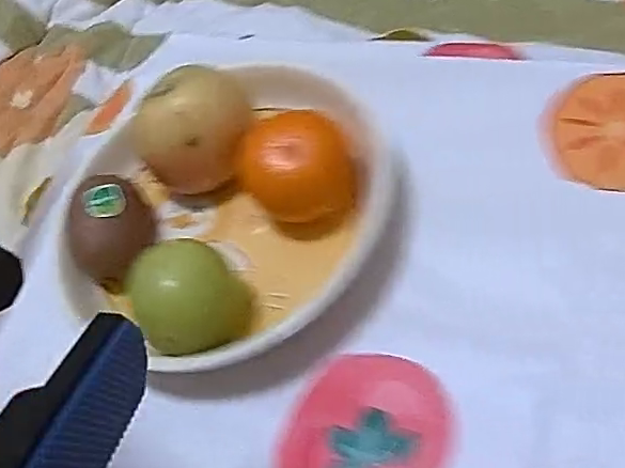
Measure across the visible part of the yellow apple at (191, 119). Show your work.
Actual size ~ 7.0 cm
Opposite edges: (170, 192), (207, 69)
Apparent size = sqrt((207 - 170)**2 + (192 - 69)**2) = 128 px
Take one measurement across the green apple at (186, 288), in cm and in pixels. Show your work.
Actual size ~ 5.5 cm
Opposite edges: (162, 240), (217, 349)
Apparent size = sqrt((217 - 162)**2 + (349 - 240)**2) = 122 px
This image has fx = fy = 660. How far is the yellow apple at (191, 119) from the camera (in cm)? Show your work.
Distance = focal length * actual size / apparent size = 660 * 7.0 / 128 = 36.1 cm
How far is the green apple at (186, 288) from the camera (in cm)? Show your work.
Distance = focal length * actual size / apparent size = 660 * 5.5 / 122 = 29.8 cm
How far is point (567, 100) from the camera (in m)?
0.359
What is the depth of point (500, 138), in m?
0.352
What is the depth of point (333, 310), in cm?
30.9
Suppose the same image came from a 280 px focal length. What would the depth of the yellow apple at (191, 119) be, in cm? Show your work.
Distance = focal length * actual size / apparent size = 280 * 7.0 / 128 = 15.3 cm
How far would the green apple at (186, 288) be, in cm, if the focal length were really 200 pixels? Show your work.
Distance = focal length * actual size / apparent size = 200 * 5.5 / 122 = 9.0 cm
